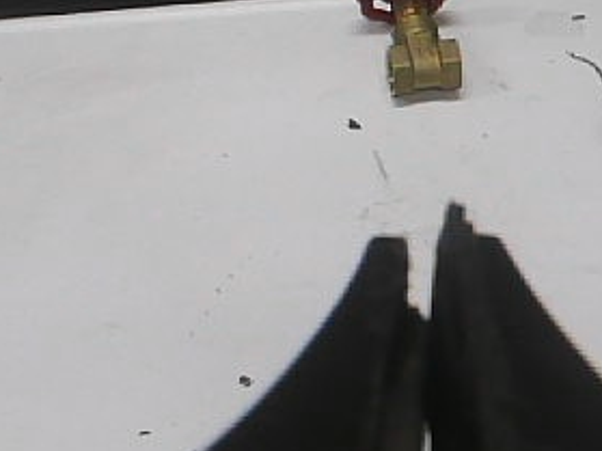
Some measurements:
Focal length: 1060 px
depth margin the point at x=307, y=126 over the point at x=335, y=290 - 7 centimetres.
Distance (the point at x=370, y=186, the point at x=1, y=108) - 18 centimetres.
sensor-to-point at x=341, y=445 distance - 8 centimetres.
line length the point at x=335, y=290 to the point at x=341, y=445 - 34 centimetres.
